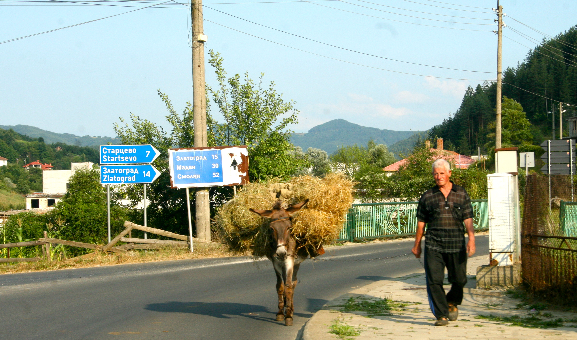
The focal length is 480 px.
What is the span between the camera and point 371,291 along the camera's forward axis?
8.57 metres

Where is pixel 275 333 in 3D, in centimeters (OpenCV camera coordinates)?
(-17, 212, 615)

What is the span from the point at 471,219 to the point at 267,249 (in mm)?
2762

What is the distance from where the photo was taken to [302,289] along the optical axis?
9469 mm

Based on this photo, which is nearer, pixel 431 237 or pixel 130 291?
pixel 431 237

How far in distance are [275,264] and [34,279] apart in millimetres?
7584

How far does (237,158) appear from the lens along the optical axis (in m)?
17.2

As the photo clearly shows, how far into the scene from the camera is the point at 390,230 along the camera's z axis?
68.4 ft

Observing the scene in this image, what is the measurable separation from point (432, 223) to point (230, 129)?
54.2ft

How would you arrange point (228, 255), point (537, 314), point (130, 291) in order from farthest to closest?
point (228, 255)
point (130, 291)
point (537, 314)

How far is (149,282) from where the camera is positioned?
1041cm

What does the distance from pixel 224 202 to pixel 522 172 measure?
1295 inches

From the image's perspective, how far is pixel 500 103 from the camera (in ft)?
80.2

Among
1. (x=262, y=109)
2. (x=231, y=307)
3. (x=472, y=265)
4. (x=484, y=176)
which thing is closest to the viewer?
(x=231, y=307)

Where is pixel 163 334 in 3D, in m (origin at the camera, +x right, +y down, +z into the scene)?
(-1.61, 2.12, 6.13)

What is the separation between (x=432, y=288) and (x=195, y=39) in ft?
44.2

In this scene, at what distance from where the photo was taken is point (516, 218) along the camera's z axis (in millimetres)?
8039

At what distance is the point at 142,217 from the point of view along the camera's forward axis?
22.4m

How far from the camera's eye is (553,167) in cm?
1672

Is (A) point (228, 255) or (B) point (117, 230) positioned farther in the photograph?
(B) point (117, 230)

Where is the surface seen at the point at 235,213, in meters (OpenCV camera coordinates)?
(-0.78, 0.65, 7.06)

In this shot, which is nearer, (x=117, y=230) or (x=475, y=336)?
(x=475, y=336)

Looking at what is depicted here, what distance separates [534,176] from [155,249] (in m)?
12.3
